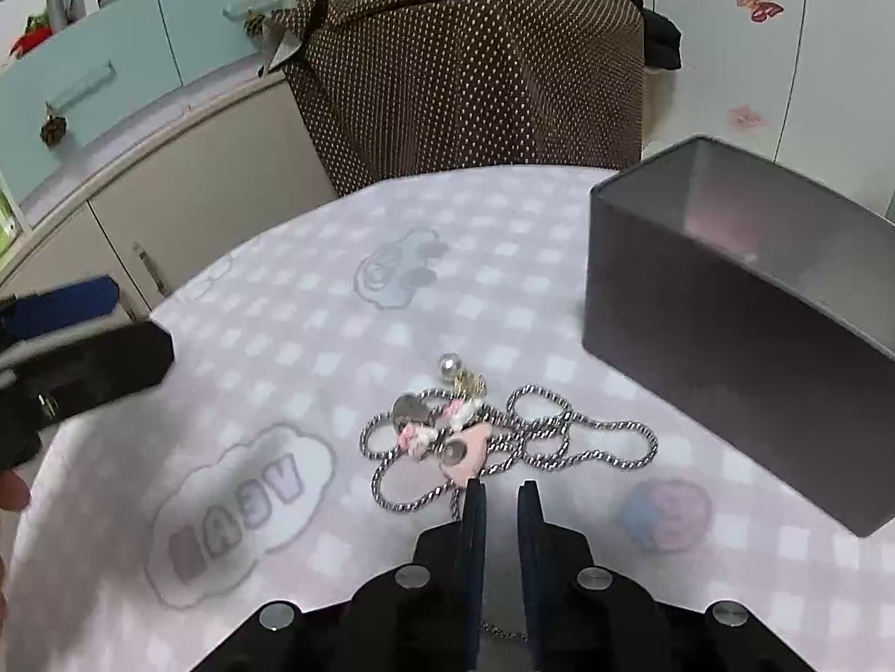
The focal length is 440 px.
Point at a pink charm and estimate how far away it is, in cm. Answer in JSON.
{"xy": [465, 452], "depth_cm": 14.7}
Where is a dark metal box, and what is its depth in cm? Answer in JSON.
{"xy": [750, 294], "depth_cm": 10.2}
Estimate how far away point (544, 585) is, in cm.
8.0
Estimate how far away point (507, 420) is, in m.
0.157
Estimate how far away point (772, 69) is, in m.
0.742
